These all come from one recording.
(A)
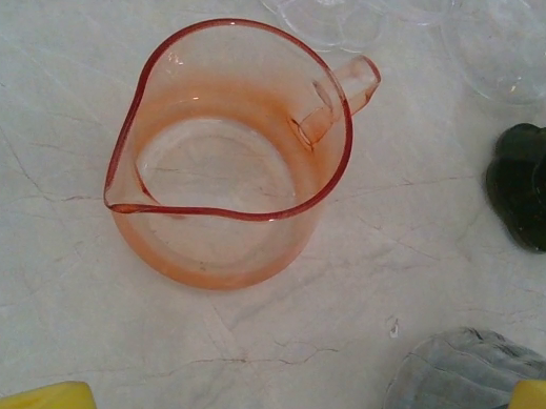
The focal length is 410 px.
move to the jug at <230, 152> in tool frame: left 1.5 in; up 0.8 in; forward 6.2 in
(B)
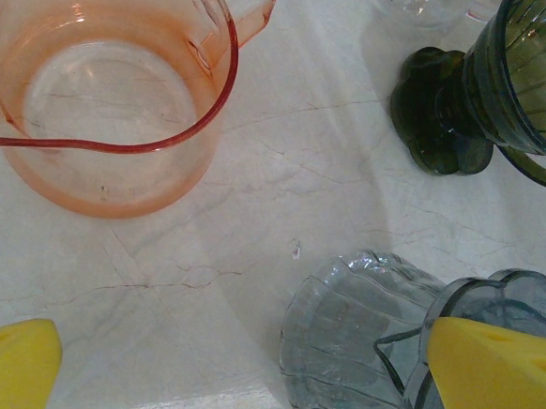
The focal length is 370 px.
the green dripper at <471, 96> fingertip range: 7.7 in
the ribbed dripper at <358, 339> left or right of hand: right
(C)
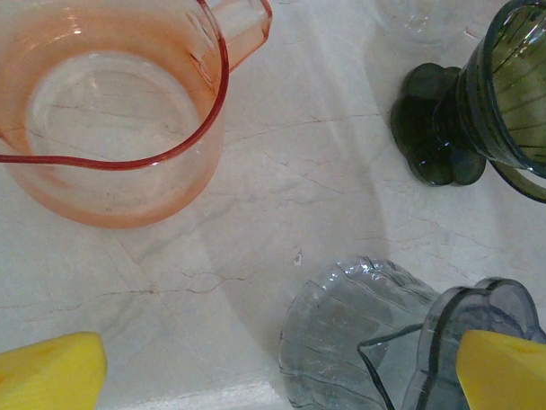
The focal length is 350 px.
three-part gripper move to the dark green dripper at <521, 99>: right 6.7 in; up 1.5 in; forward 7.3 in
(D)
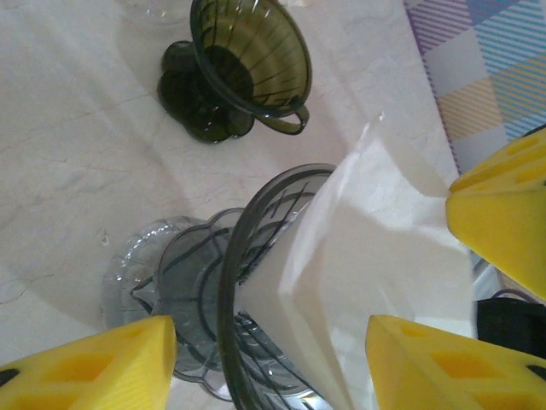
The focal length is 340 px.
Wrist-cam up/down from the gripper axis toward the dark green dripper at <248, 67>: up
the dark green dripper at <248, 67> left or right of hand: left
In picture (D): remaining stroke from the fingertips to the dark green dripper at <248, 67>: 10.0 in
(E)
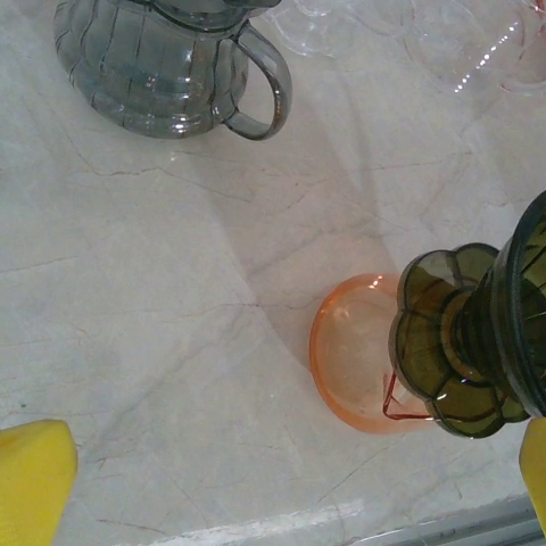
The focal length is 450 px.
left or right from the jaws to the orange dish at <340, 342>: right
